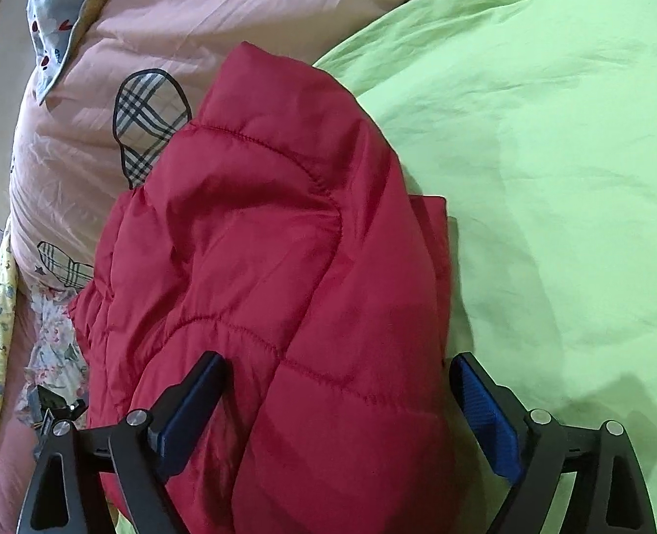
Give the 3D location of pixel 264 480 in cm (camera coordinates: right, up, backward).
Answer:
(-2.3, -7.4, -8.5)

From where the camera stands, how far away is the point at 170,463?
6.0 cm

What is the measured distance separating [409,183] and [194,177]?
0.378 ft

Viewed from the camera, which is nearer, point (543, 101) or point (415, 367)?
point (415, 367)

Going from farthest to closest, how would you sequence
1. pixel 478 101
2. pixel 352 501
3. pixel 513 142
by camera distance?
pixel 478 101 > pixel 513 142 > pixel 352 501

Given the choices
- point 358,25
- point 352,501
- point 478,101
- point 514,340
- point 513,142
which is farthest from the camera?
point 358,25

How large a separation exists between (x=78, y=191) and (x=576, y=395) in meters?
0.552

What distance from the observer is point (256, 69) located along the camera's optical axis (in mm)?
120

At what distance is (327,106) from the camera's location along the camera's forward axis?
12.1 cm

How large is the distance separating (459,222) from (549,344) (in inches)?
2.82

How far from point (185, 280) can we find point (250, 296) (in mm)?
53

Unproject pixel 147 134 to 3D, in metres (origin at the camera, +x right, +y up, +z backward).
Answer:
(-0.218, 0.160, -0.293)

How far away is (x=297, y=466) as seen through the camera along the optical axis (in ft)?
0.273

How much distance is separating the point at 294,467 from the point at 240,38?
0.318 meters

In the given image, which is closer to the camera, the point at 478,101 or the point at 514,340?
the point at 514,340

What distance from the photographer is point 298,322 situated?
106mm

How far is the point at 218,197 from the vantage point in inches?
5.08

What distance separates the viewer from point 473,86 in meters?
0.152

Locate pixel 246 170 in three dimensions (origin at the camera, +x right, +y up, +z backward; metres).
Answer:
(-0.035, 0.041, -0.122)

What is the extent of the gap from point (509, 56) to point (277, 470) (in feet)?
0.837

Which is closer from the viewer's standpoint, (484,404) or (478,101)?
(484,404)

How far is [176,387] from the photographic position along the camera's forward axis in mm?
83

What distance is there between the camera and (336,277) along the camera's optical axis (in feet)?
0.355
